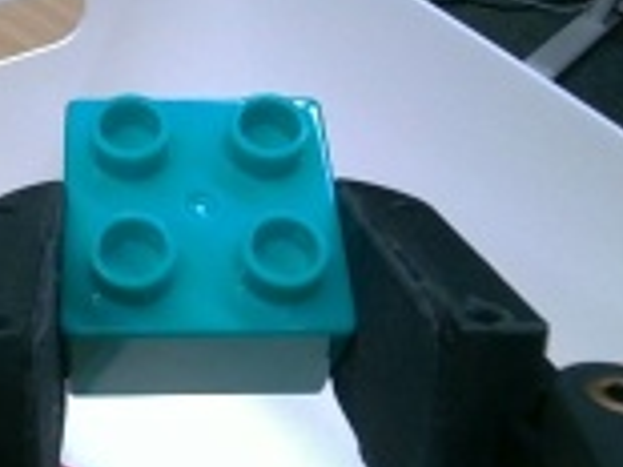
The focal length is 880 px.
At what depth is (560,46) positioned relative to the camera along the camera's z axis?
6.242 feet

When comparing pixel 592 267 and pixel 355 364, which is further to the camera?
pixel 592 267

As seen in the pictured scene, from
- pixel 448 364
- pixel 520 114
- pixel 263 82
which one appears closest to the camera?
pixel 448 364

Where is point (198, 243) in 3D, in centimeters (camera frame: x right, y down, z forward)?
(-1.3, 0.1, 9.7)

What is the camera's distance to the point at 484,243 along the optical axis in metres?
0.287

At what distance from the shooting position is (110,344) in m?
0.091

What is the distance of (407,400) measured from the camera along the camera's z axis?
83 mm

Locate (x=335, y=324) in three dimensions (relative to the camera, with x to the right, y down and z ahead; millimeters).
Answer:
(2, 9, 95)

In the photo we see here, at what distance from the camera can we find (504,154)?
0.892 ft

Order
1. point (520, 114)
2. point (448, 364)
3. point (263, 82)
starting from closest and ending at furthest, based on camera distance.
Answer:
point (448, 364)
point (520, 114)
point (263, 82)

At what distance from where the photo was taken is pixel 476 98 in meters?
0.271

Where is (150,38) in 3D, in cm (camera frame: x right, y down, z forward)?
(-6.2, -7.5, 33.1)

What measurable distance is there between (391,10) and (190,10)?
8.4 centimetres

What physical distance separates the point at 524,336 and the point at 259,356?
30 millimetres

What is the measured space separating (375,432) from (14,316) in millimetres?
39

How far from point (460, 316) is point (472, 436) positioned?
0.011 m

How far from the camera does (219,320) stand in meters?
0.092

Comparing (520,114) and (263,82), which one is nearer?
(520,114)

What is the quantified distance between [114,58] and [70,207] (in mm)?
251

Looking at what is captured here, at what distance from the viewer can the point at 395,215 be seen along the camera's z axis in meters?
0.096

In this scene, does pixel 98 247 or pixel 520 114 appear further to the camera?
pixel 520 114

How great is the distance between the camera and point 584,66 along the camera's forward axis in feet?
6.401

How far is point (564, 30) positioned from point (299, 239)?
1.987m
